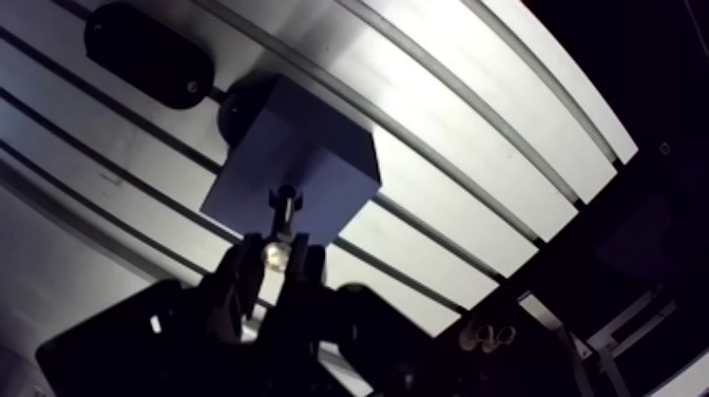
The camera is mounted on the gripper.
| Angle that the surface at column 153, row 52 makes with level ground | 9 deg |
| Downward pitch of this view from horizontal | 58 deg |
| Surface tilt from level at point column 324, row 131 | 89 deg |
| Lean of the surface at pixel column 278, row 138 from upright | 87 deg |
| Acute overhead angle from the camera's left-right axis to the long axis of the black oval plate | 38 deg |
